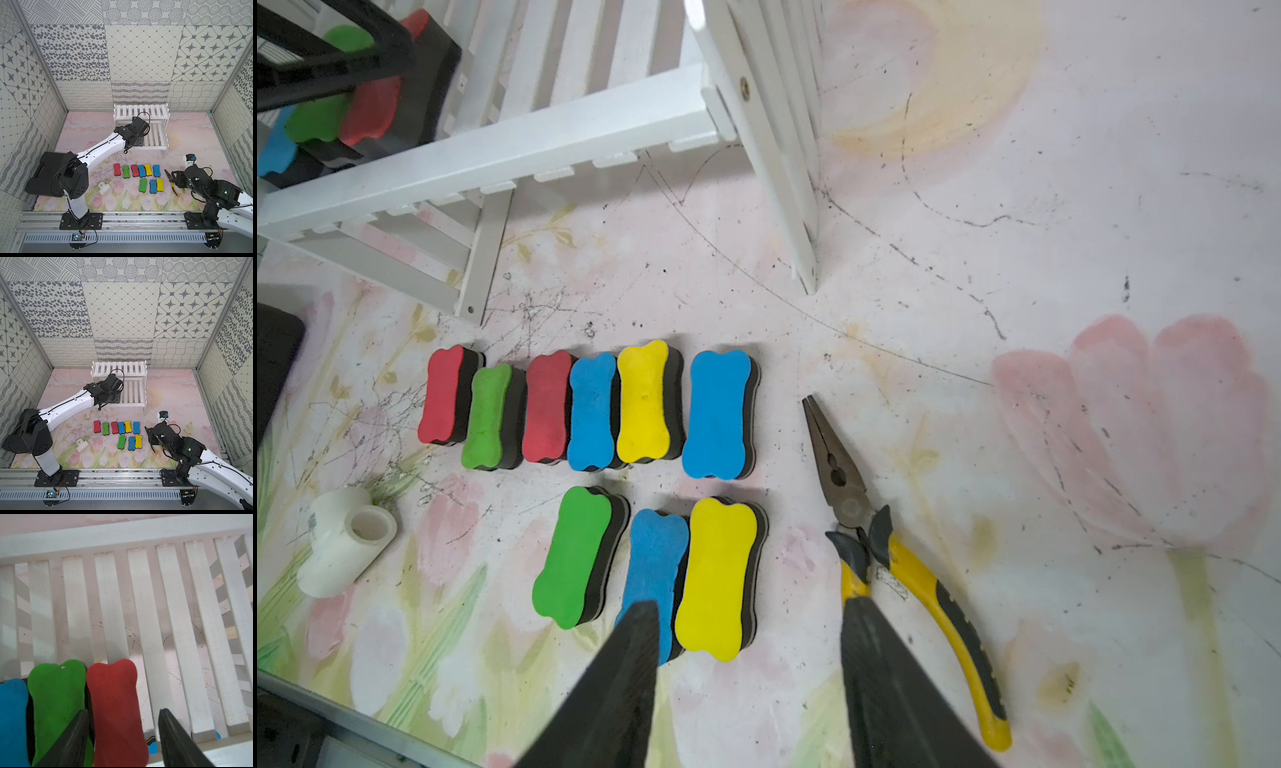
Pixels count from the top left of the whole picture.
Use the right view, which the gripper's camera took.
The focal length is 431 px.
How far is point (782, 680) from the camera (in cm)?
22.0
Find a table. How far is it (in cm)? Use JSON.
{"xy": [1102, 199], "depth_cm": 22.5}
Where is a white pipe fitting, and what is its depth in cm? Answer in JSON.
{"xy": [342, 539], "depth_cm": 30.6}
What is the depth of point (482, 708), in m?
0.28
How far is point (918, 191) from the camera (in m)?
0.26
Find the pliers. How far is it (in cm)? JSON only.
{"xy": [920, 587], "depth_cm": 19.7}
